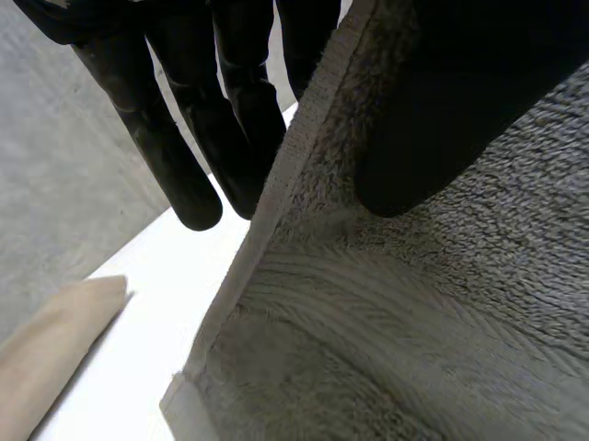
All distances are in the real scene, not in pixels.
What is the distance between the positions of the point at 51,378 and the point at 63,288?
7.4 cm

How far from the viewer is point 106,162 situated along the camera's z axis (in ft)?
1.653

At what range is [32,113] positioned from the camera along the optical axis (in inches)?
17.74

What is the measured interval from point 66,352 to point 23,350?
3.9cm

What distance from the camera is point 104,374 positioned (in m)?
0.233

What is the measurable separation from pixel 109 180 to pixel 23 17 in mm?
217

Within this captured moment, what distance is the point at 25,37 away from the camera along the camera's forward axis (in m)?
0.445

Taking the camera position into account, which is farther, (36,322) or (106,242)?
(106,242)

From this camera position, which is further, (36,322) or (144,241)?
(144,241)

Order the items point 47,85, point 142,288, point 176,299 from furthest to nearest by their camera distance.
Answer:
point 47,85 → point 142,288 → point 176,299

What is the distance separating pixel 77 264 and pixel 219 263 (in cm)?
31.7

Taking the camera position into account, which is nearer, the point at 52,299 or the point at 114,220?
the point at 52,299

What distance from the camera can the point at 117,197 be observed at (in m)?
0.514

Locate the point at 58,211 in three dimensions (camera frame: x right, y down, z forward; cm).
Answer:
(-31.1, -1.6, 47.0)

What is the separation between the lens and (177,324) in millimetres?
234

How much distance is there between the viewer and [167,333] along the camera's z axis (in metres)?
0.231

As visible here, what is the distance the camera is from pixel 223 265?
268 mm

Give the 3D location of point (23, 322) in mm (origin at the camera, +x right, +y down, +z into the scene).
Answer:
(-341, 124, 448)

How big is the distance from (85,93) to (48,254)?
222mm

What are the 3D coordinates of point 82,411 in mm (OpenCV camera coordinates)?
(-126, 111, 212)

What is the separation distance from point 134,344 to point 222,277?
0.241 feet

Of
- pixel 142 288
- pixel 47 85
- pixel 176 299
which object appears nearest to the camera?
pixel 176 299

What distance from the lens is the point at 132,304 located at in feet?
0.994
